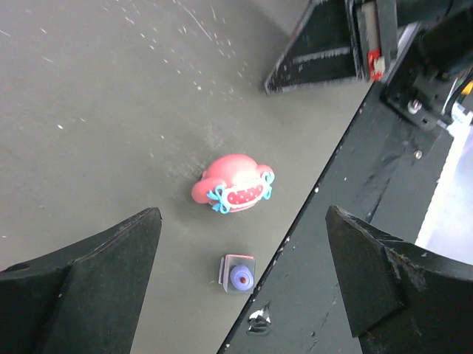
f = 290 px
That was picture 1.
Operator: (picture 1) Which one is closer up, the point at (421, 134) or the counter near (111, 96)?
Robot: The counter near (111, 96)
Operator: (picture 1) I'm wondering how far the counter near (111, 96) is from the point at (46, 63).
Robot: About 5.1 centimeters
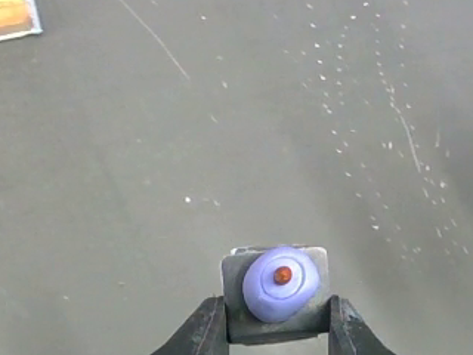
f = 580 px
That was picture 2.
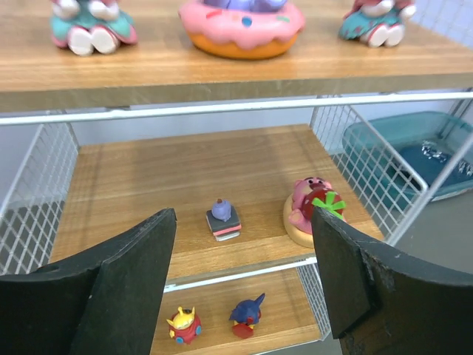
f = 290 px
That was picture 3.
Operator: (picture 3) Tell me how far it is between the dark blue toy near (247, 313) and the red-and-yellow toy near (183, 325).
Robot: About 8.4 centimeters
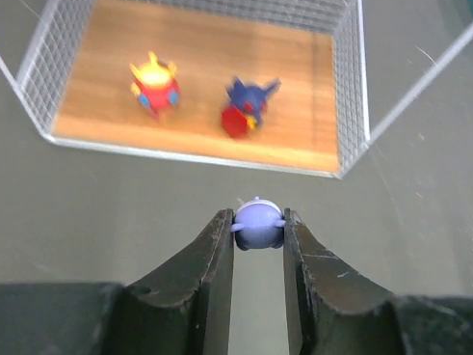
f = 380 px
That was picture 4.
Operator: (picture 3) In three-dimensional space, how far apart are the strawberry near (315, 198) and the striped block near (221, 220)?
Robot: About 8.1 centimeters
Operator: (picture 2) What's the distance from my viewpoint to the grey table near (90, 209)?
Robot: About 31.3 centimeters
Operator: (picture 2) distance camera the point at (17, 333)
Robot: About 28.2 centimeters
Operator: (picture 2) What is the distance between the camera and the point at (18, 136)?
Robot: About 32.2 centimeters
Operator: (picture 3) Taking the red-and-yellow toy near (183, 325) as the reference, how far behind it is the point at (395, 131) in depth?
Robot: About 41.1 centimeters
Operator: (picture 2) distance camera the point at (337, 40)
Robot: About 38.8 centimeters
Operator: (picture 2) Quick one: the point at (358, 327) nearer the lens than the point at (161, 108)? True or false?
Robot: True
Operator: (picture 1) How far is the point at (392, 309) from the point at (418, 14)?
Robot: About 19.1 centimeters
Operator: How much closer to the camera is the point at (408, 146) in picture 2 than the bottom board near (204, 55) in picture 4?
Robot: 6.7 centimeters
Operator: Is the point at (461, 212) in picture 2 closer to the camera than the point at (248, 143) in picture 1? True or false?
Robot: False
